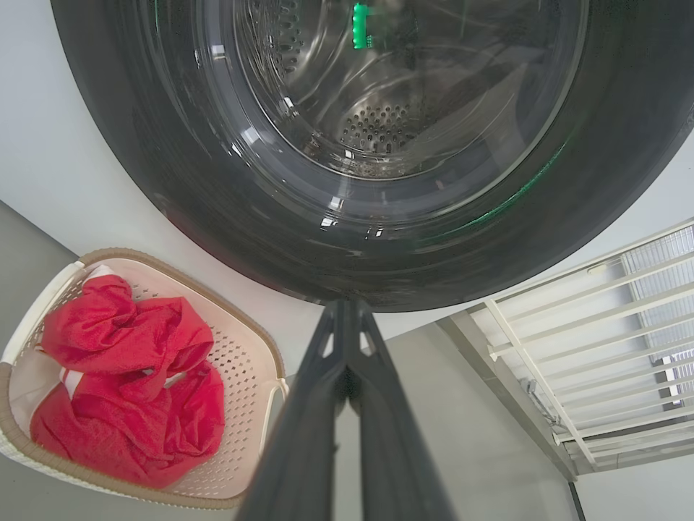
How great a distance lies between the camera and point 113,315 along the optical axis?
0.361 metres

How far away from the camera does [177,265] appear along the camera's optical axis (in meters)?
0.442

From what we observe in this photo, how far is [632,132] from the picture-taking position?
260 mm

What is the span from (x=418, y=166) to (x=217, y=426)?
1.330 feet

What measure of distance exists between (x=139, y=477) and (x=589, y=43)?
1.733 feet

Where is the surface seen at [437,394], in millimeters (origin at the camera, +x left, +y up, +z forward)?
(-292, -437, 1173)

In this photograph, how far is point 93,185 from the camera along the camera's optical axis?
1.237 feet

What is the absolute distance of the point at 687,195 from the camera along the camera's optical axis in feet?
1.057

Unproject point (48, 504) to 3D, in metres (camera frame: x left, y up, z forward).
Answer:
(0.297, -0.244, 0.340)

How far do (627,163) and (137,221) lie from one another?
0.478 meters

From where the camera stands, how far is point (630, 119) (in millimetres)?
256

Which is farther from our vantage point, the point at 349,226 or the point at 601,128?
the point at 349,226

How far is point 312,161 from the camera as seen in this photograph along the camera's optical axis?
1.204 feet

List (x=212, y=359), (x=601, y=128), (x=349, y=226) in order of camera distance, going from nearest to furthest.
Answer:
(x=601, y=128) → (x=349, y=226) → (x=212, y=359)

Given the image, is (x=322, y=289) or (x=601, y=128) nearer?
(x=601, y=128)

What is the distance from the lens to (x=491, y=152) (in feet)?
1.047

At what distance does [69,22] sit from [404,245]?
0.326 meters

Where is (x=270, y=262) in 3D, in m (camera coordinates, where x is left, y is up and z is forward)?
(0.079, -0.002, 0.367)

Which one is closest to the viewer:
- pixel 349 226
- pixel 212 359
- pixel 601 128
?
pixel 601 128

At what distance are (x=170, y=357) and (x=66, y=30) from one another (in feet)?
0.924

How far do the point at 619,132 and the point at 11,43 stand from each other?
0.510 metres

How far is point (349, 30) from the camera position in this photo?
0.301m

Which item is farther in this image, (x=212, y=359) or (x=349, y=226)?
(x=212, y=359)
